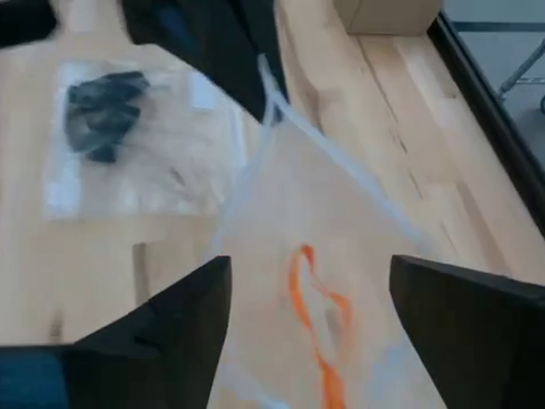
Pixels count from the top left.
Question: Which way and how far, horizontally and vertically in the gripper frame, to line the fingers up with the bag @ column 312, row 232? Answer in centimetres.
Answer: The gripper should go 1.9 centimetres right and 6.9 centimetres down.

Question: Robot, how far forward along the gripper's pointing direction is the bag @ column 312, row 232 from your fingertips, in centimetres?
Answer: About 17.9 centimetres, forward only.

